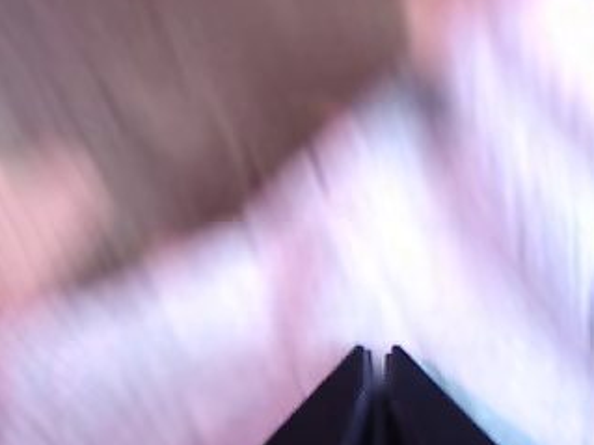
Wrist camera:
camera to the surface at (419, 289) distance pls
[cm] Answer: 16.4 cm
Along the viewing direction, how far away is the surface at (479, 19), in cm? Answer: 18.9 cm
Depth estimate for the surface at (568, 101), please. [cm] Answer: 17.3 cm
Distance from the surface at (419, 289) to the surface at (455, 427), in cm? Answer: 6.4 cm
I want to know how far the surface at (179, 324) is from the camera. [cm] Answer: 17.2 cm
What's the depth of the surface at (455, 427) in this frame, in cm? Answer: 10.1 cm
